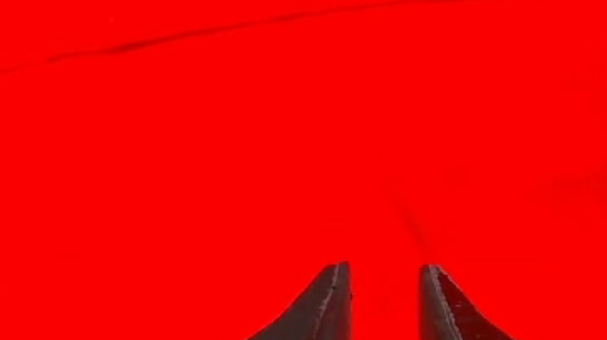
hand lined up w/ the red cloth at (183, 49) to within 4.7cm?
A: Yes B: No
B: No
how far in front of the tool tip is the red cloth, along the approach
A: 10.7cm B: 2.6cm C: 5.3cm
A: 10.7cm
